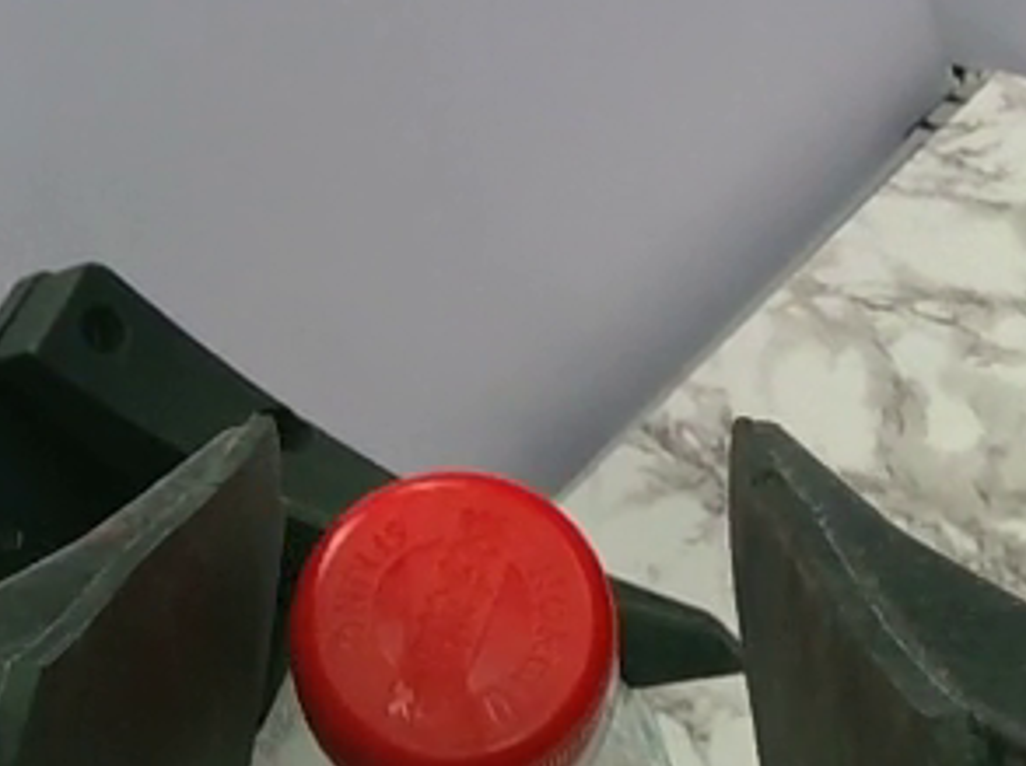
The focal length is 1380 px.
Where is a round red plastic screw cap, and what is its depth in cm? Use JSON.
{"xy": [453, 634], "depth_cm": 13.0}
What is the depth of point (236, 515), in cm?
13.1
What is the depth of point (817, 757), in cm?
9.7
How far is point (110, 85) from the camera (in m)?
0.620
